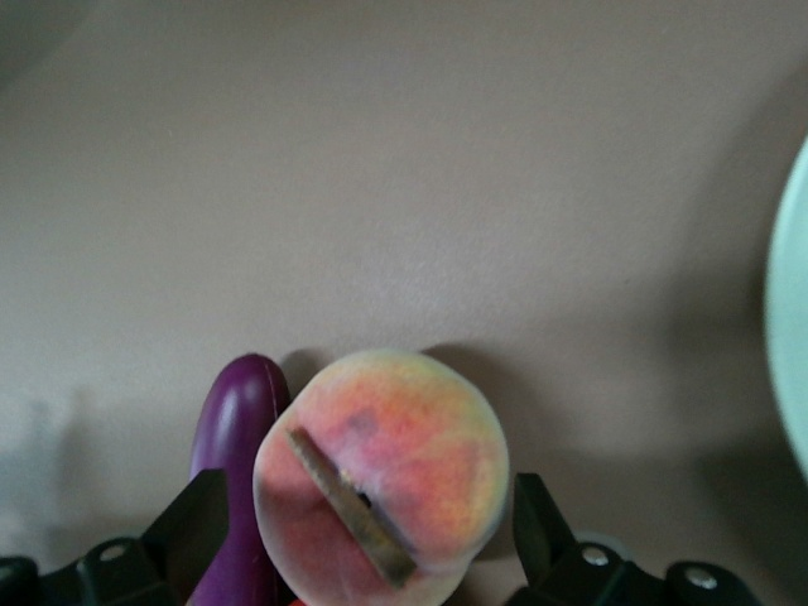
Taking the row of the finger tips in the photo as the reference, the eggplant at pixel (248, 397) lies above it.
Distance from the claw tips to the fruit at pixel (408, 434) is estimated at 4.8 cm.
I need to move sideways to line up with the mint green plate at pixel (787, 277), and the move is 11.1 cm right.
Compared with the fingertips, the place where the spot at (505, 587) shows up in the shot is lower.
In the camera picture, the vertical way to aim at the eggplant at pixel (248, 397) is up.
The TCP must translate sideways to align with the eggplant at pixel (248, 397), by 4.6 cm left.
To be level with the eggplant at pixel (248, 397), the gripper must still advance 1.3 cm.
